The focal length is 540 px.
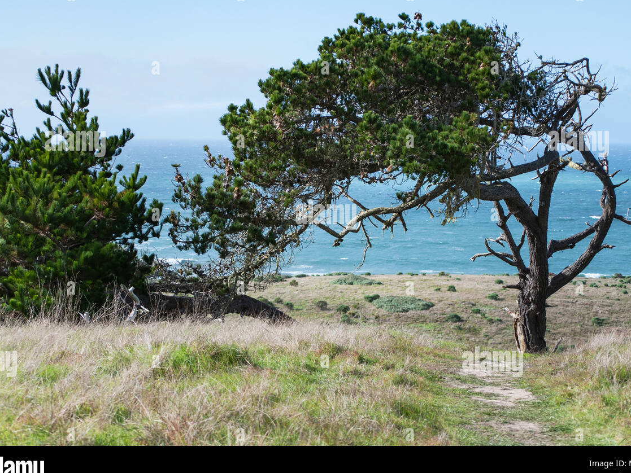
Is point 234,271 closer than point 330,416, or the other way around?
point 330,416

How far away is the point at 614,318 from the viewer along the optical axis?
98.2 ft

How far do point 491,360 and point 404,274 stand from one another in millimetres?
40136

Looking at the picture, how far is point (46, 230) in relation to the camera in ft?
41.0

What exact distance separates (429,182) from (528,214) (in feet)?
15.4

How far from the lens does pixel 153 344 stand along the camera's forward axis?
756cm

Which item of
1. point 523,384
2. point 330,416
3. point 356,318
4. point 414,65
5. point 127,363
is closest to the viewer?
point 330,416

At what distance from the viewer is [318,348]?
849cm

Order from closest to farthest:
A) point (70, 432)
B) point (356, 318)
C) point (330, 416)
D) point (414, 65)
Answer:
1. point (70, 432)
2. point (330, 416)
3. point (414, 65)
4. point (356, 318)

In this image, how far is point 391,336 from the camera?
37.6ft

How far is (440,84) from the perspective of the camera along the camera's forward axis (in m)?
11.2

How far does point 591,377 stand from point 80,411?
251 inches

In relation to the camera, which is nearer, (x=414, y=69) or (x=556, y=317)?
(x=414, y=69)

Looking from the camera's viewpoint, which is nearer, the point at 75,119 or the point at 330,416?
the point at 330,416

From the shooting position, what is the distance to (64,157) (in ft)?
47.4

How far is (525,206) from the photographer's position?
13703 mm

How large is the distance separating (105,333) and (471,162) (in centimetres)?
681

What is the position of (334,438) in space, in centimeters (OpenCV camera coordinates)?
(17, 189, 502)

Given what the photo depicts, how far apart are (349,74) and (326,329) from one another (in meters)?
5.31

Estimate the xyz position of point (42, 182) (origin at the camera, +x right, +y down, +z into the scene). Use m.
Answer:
(-6.08, -1.20, 12.14)

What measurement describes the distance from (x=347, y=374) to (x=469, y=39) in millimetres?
8184

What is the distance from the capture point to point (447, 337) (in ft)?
71.8

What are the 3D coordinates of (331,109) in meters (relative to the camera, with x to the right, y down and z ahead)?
(0.34, -2.65, 11.29)
